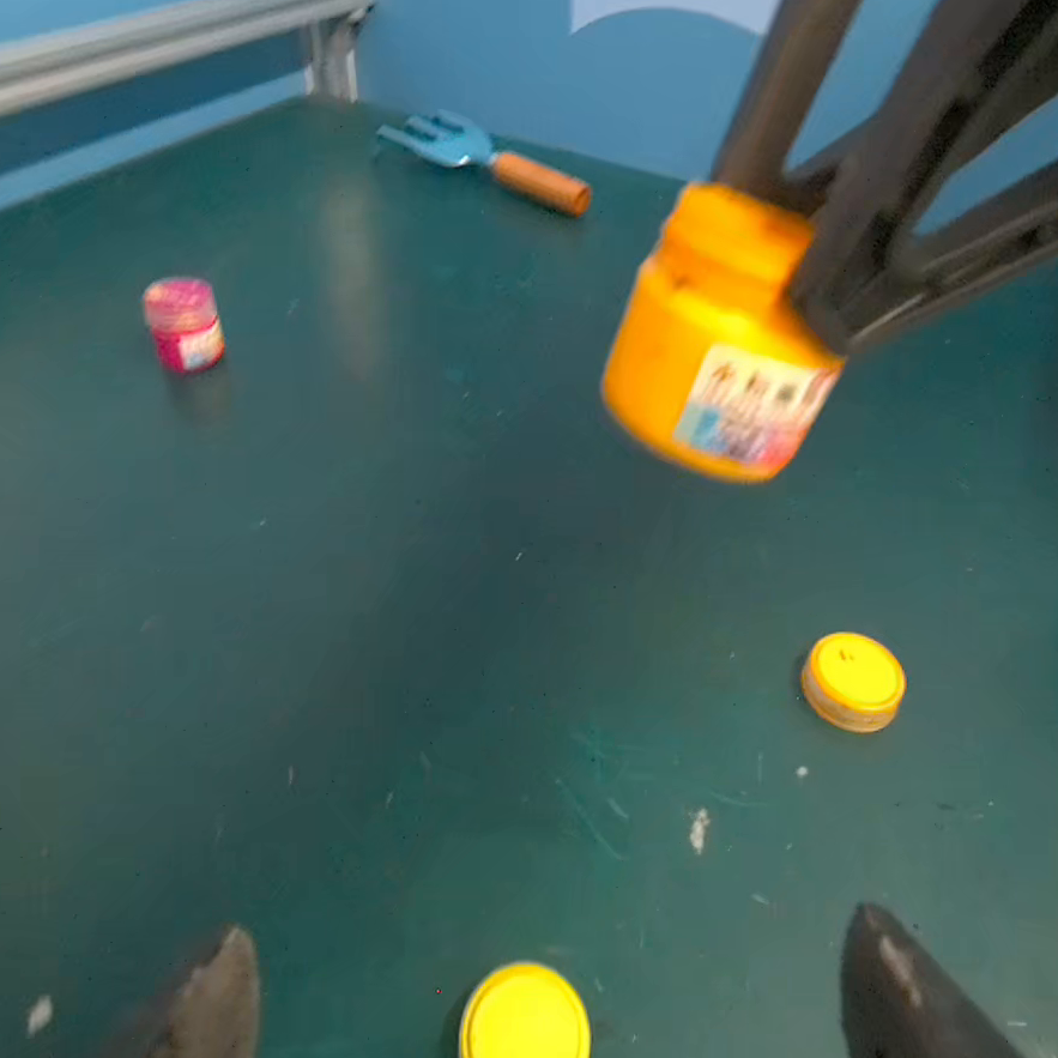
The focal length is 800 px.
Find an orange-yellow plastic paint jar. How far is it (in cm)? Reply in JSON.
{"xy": [720, 373], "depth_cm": 12.0}
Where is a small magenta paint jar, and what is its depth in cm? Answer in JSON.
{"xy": [177, 303], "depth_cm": 39.8}
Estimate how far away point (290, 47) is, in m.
0.710
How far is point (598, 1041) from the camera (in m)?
0.207
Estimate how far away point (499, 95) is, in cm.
71.1
